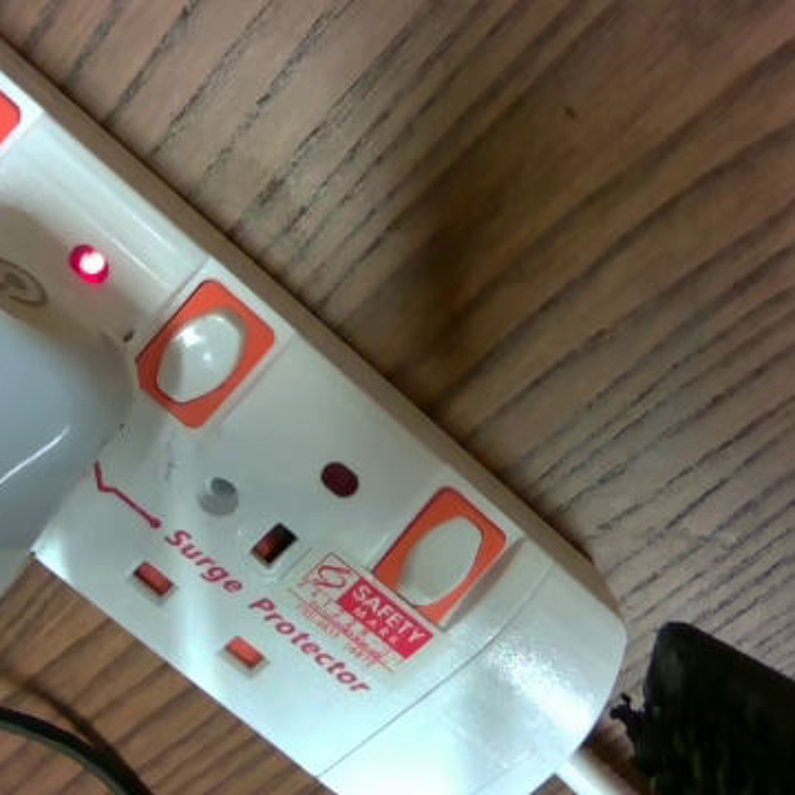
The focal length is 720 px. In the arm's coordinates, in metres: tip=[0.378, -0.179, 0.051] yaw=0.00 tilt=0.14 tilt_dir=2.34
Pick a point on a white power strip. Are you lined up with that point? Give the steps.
White power strip: pixel (288, 531)
Where the gripper would land: (320, 539)
Gap right in the picture ~ -0.005 m
Gap up in the picture ~ 0.001 m
Picture right, in the arm's axes = (cos(yaw), sin(yaw)) = (cos(0.00), sin(0.00)) = (1.000, 0.000)
Picture up, in the arm's axes = (-sin(yaw), cos(yaw)) = (0.000, 1.000)
Move = gap right * picture right + gap up * picture up = -0.005 * (1.000, 0.000) + 0.001 * (0.000, 1.000) = (-0.005, 0.001) m
Goal = tip + move = (0.378, -0.179) + (-0.005, 0.001) = (0.373, -0.178) m
Length of the move = sqrt((-0.005)**2 + 0.001**2) = 0.005 m
Lined up (within 0.02 m)? 0.005 < 0.02, so yes
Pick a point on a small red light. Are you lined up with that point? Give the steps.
Small red light: pixel (85, 261)
Where the gripper would land: (320, 539)
Gap right in the picture ~ -0.038 m
Gap up in the picture ~ 0.046 m
Picture right, in the arm's axes = (cos(yaw), sin(yaw)) = (cos(0.00), sin(0.00)) = (1.000, 0.000)
Picture up, in the arm's axes = (-sin(yaw), cos(yaw)) = (0.000, 1.000)
Move = gap right * picture right + gap up * picture up = -0.038 * (1.000, 0.000) + 0.046 * (0.000, 1.000) = (-0.038, 0.046) m
Goal = tip + move = (0.378, -0.179) + (-0.038, 0.046) = (0.340, -0.133) m
Length of the move = sqrt((-0.038)**2 + 0.046**2) = 0.060 m
Lined up (within 0.02 m)? 0.060 >= 0.02, so no
